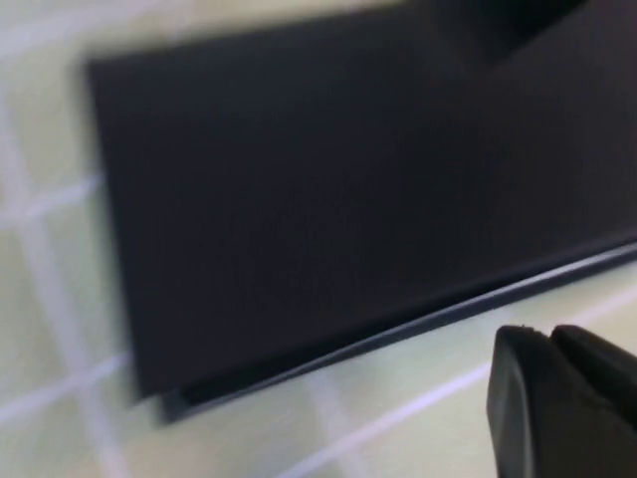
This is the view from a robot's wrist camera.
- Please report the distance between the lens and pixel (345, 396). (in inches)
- About 6.0 in from the camera.
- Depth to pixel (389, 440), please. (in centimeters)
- Looks like 15.3 cm.
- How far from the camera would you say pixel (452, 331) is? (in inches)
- Looks like 6.4 in.
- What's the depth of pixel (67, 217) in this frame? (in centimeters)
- Its depth is about 15.2 cm.
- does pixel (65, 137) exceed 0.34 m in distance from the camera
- No
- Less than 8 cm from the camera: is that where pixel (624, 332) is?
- No
